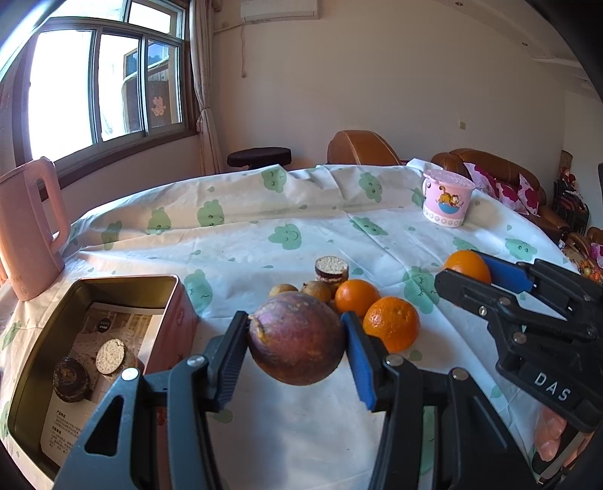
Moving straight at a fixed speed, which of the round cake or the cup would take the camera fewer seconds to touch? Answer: The round cake.
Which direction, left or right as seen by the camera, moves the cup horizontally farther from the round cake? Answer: Right.
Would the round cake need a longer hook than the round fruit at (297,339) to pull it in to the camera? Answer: Yes.
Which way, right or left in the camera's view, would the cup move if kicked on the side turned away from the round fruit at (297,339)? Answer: Left.
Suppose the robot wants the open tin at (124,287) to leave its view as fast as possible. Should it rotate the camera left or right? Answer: Right.
